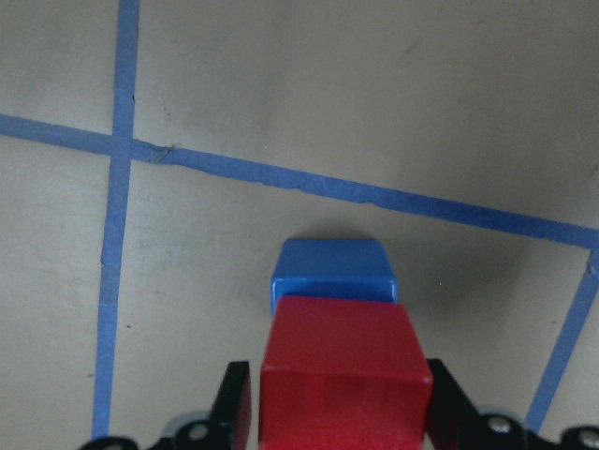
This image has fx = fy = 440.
- I'd like the distance from the camera to the blue block near (x=332, y=271). Use centimetres. Reply in plain English.
- 17.6 cm.
- Less than 10 cm between the lens and the spot at (x=478, y=74)? Yes or no?
- No.
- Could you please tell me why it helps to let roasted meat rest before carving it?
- Resting helps the meat hold on to its juices, so less liquid runs out when it is cut.
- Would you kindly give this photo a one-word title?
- Blocks
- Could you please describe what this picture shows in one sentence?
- A dark gripper holds a red block just above or in front of a blue block, over a plain greyish surface marked with lines of blue tape.
- how far away is the red block near (x=342, y=367) from the camera in this shot
Use centimetres. Reply in plain English.
- 13.2 cm from the camera.
